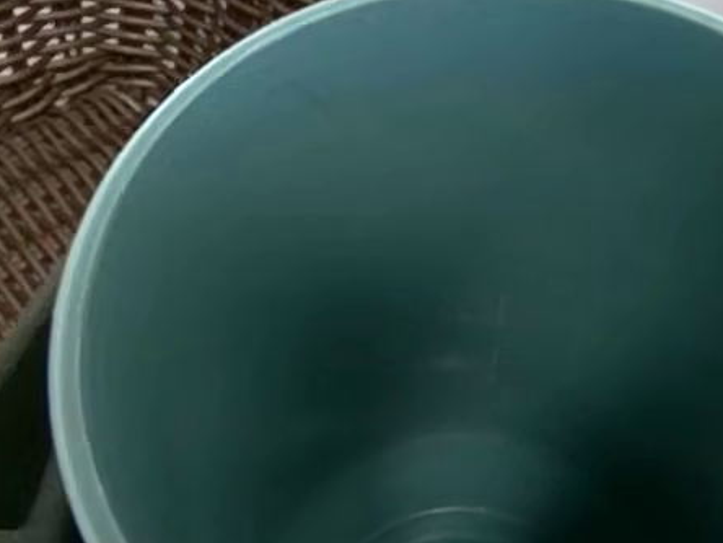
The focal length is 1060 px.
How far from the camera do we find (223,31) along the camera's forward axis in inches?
13.14

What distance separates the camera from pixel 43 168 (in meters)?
0.330

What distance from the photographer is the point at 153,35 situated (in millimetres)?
345

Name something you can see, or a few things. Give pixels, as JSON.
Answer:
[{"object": "cup", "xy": [530, 395]}]

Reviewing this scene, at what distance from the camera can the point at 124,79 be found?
354 mm

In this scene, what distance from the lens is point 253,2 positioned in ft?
1.051

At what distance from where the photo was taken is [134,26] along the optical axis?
0.343 metres
